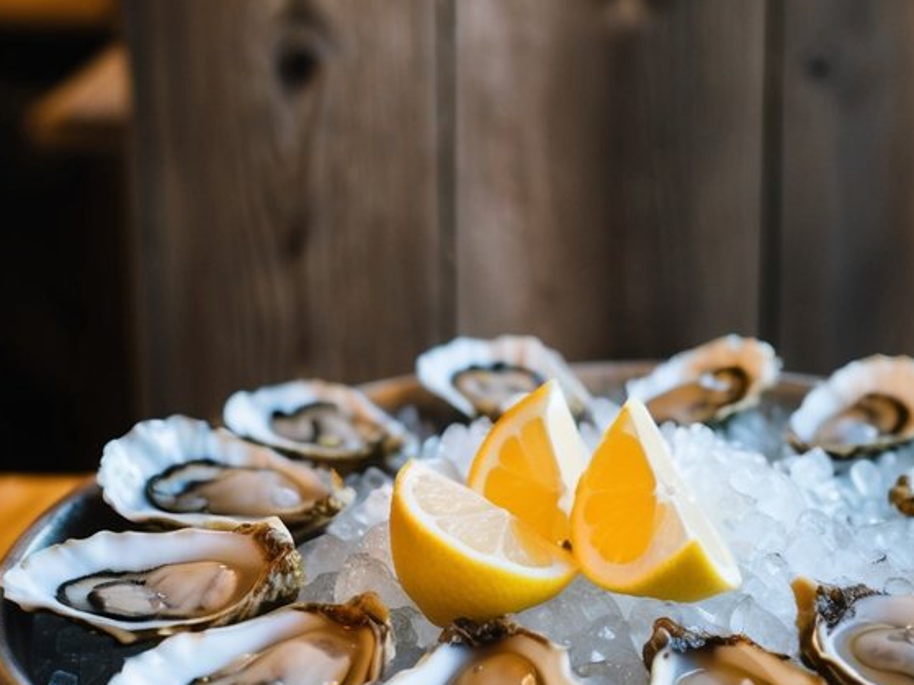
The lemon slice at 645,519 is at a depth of 88 centimeters.
